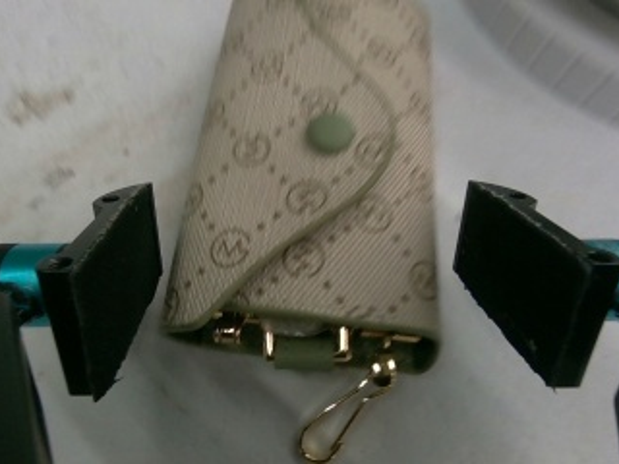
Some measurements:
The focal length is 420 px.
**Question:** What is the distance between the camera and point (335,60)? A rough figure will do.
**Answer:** 10 cm

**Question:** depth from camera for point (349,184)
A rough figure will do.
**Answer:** 9 cm

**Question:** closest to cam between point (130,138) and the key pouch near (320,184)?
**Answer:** the key pouch near (320,184)

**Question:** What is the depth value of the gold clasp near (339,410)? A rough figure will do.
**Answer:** 10 cm

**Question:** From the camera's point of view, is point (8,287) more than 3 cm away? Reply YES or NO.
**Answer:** YES

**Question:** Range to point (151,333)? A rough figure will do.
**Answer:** 10 cm

